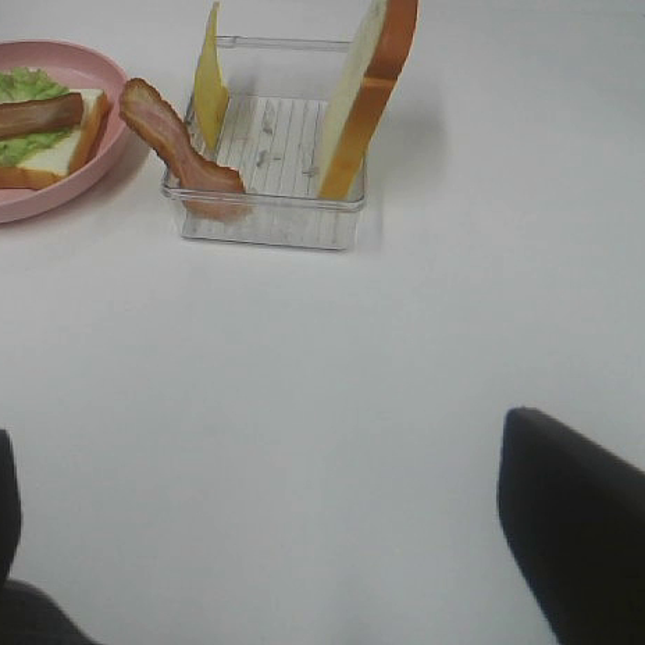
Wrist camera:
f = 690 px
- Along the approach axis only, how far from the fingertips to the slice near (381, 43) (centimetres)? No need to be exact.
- approx. 32 cm
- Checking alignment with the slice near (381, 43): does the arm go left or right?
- right
